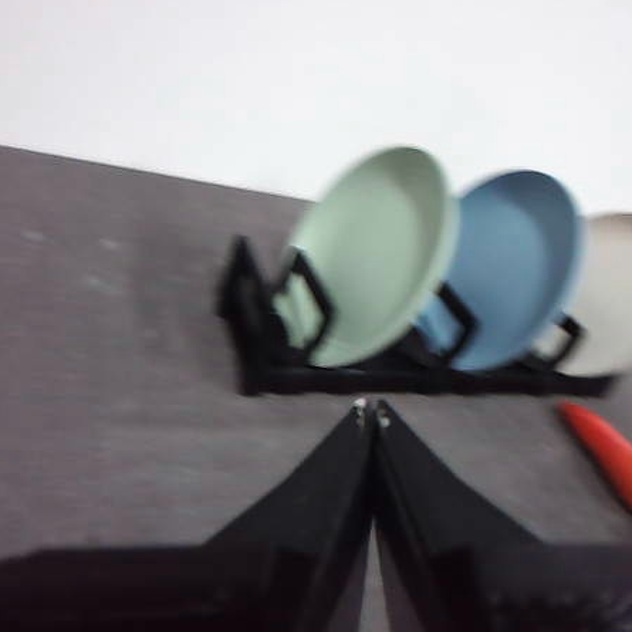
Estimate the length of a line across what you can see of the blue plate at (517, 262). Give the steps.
Physical size ≈ 19.1 cm
Opposite edges: (492, 368), (530, 172)
Size in the image = √((530 − 492)² + (368 − 172)²) = 200 px
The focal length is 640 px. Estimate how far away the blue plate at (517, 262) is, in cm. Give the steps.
Distance = focal length × physical size ÷ size in the image = 640 × 19.1 ÷ 200 = 61.1 cm
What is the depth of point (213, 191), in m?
0.809
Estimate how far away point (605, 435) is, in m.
0.572
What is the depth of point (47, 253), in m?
0.566
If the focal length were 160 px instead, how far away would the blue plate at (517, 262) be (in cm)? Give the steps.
Distance = focal length × physical size ÷ size in the image = 160 × 19.1 ÷ 200 = 15.3 cm
